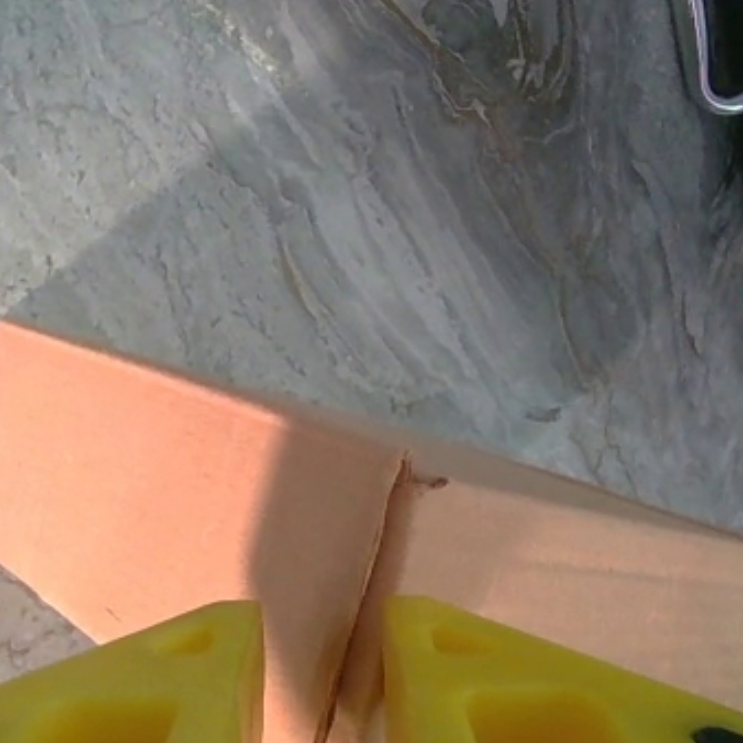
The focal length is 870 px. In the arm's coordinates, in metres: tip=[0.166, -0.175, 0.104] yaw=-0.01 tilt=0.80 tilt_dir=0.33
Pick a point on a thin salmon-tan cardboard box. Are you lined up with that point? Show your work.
Thin salmon-tan cardboard box: pixel (143, 495)
Going straight down, the gripper lands at: (245, 606)
Gap right in the image ≈ 0.004 m
Gap up in the image ≈ 0.004 m
Image right, in the arm's axes = (cos(yaw), sin(yaw)) = (cos(-0.01), sin(-0.01)) = (1.000, -0.010)
Image up, in the arm's axes = (-sin(yaw), cos(yaw)) = (0.010, 1.000)
Move = gap right × image right + gap up × image up = 0.004 × (1.000, -0.010) + 0.004 × (0.010, 1.000) = (0.004, 0.004) m
Target = tip + move = (0.166, -0.175) + (0.004, 0.004) = (0.170, -0.171) m
Length of the move = √(0.004² + 0.004²) = 0.006 m
Lined up (within 0.02 m)? 0.006 < 0.02, so yes
